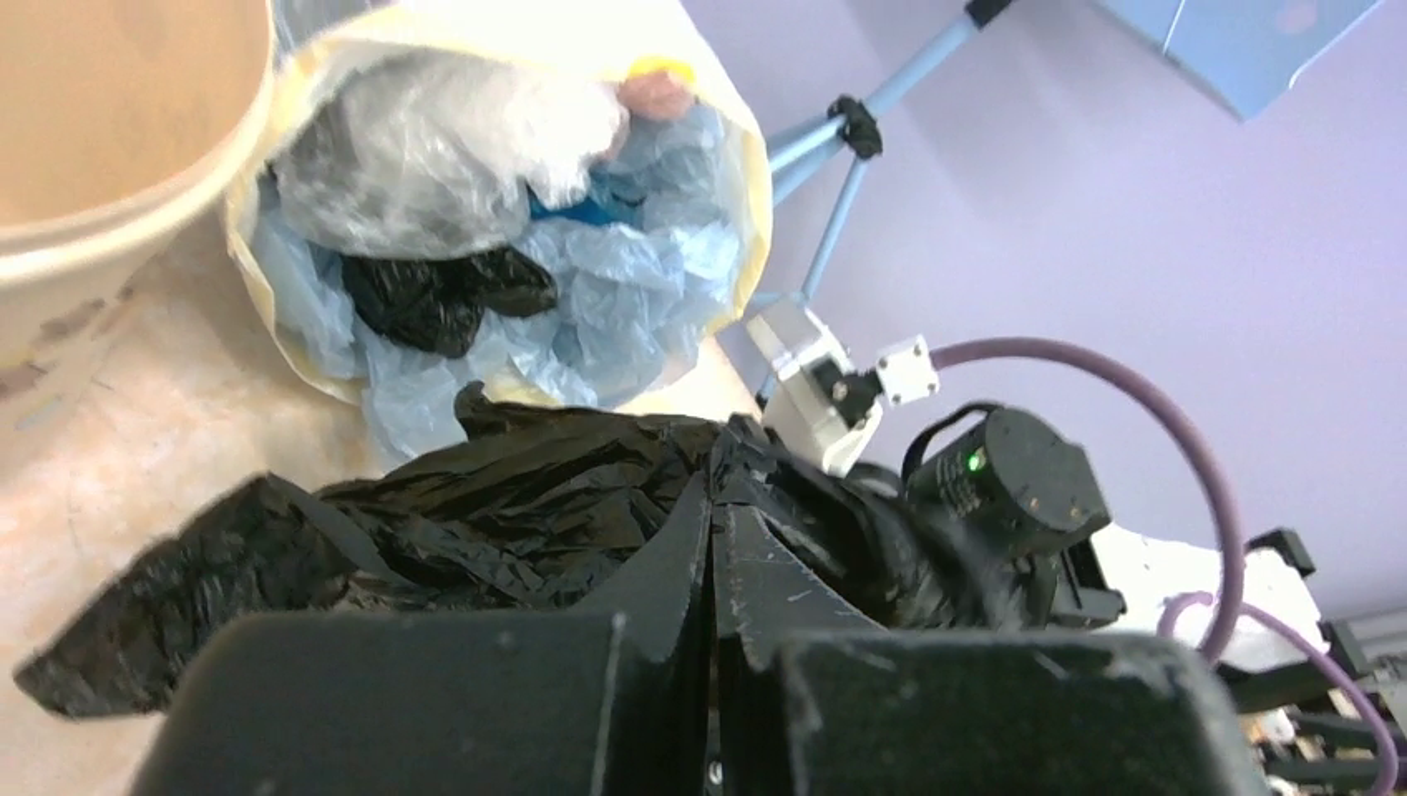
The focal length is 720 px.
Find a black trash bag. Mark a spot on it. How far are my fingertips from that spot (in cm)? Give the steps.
Where the fingertips would meet: at (715, 491), depth ≈ 14.9 cm
Black trash bag: at (422, 299), depth ≈ 39.4 cm
Ahead = object depth - fingertip depth = 39.4 - 14.9 = 24.5 cm
Right of the fingertips ≈ -16.2 cm
Down from the fingertips ≈ -7.4 cm
Total distance = sqrt(ahead^2 + right^2 + down^2) = sqrt(24.5^2 + (-16.2)^2 + (-7.4)^2) = 30.3 cm
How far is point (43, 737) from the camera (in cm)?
29.9
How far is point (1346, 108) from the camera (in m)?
0.536
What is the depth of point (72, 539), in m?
0.331
